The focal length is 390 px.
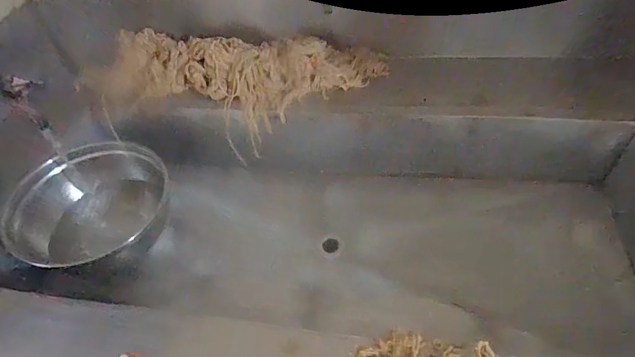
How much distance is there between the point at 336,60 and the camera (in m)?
0.959

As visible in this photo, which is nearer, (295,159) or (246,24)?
(295,159)

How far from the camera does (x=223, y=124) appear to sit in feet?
3.141

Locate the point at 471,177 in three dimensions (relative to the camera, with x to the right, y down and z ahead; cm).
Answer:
(34.0, -0.3, 87.4)

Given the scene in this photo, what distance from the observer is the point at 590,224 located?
0.783 metres

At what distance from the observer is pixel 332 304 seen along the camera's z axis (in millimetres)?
895

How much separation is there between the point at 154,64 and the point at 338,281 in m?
0.706

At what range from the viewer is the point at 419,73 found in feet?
3.045

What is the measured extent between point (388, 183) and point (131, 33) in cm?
77.2

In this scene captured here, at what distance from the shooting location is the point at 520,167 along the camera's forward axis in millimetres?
823

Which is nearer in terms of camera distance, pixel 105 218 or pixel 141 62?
pixel 105 218

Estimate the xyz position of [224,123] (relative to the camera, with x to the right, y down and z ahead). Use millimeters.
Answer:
(-224, -134, 957)

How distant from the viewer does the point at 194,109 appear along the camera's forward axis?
0.960 metres

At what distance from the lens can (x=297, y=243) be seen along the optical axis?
36.11 inches

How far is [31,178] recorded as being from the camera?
2.740 ft

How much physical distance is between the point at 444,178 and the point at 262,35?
0.624m

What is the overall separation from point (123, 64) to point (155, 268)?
53.5cm

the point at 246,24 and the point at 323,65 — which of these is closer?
the point at 323,65

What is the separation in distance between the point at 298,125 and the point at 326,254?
309 mm

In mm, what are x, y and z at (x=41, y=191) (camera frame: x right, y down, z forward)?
(-590, 28, 844)

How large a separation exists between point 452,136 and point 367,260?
1.119ft
